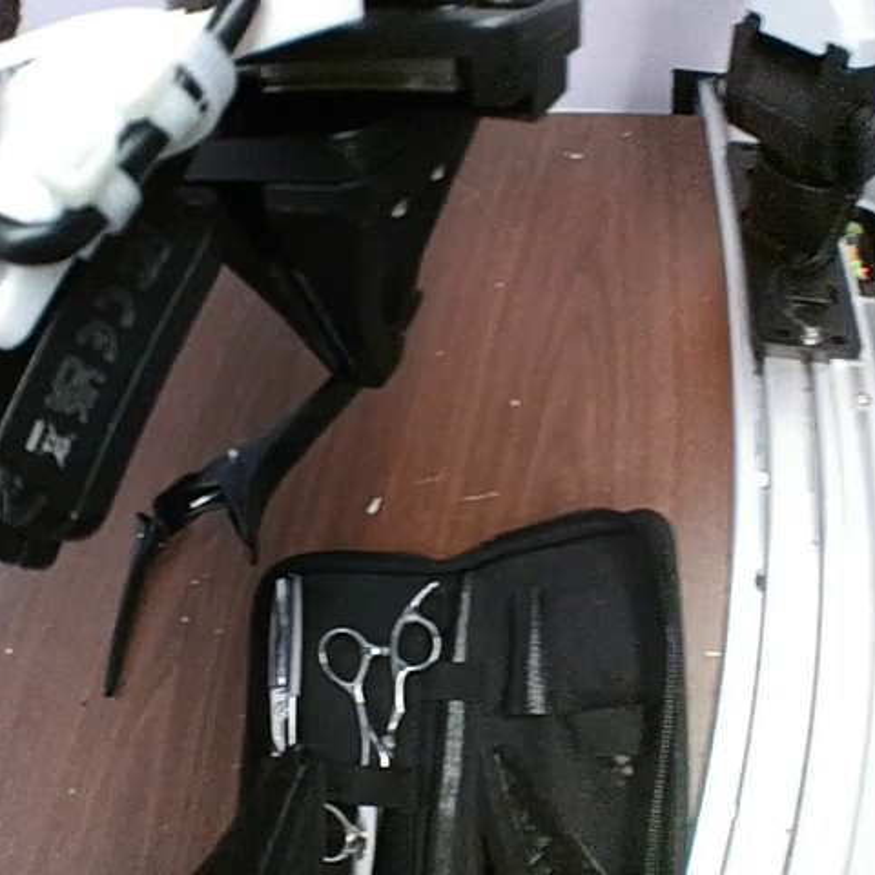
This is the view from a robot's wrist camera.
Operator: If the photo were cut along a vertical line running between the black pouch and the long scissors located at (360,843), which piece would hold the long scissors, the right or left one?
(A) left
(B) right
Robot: (A) left
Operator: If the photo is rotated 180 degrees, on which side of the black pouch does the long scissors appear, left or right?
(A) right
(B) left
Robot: (A) right
